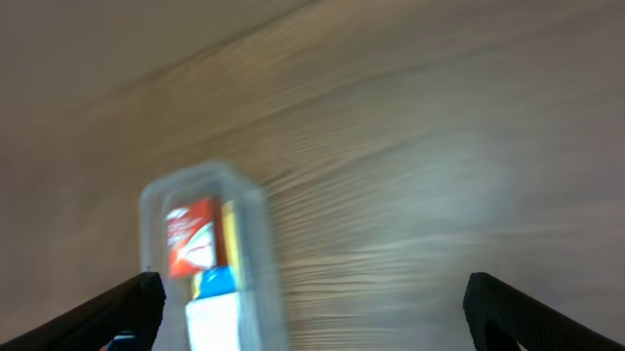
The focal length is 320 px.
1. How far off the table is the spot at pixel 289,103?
0mm
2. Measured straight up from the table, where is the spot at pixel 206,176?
90mm
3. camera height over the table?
385mm
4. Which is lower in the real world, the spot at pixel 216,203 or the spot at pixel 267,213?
The spot at pixel 267,213
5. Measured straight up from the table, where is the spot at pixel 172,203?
68mm
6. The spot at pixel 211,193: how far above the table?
62mm
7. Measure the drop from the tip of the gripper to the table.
293mm
